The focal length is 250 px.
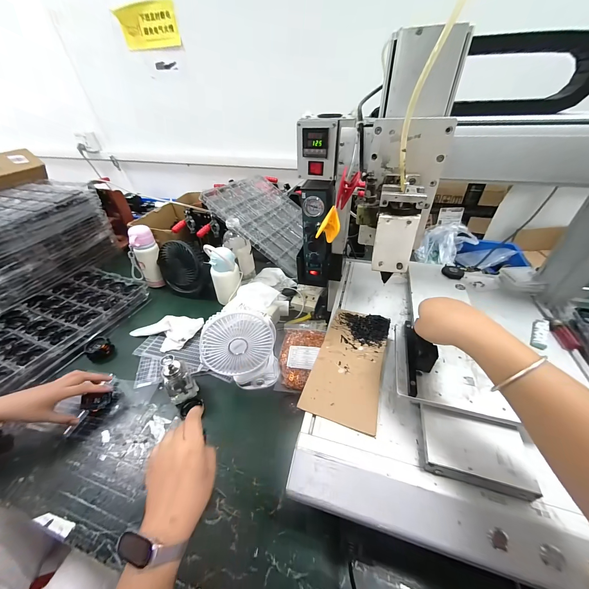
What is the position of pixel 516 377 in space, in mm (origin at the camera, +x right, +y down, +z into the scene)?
(226, 84, 254)

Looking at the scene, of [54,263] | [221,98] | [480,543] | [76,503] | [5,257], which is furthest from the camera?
[221,98]

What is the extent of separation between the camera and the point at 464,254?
0.920m

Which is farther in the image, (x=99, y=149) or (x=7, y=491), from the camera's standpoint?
(x=99, y=149)

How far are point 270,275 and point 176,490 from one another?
622mm

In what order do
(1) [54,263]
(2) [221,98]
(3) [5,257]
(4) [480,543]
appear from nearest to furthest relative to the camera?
(4) [480,543] < (3) [5,257] < (1) [54,263] < (2) [221,98]

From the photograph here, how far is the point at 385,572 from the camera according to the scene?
35.8cm

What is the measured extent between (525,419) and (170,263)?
0.885m

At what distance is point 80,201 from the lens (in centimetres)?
89.5

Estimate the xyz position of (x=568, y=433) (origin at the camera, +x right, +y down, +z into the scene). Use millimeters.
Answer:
(243, 123, 222)

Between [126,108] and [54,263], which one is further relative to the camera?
[126,108]

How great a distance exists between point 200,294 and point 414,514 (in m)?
0.753

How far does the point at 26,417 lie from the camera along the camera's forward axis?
48.1cm

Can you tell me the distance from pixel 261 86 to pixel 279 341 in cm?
149.6

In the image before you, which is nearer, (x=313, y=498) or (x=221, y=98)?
(x=313, y=498)

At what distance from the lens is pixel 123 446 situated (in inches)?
19.44

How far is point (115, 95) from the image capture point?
3.843 ft

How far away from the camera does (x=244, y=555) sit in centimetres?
37.5

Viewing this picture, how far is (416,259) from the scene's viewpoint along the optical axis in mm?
871

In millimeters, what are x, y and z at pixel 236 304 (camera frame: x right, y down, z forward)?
(-166, 27, 718)

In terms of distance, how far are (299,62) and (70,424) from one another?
1.857 metres

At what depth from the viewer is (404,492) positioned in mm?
317

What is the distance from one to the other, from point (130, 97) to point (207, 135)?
1.237ft
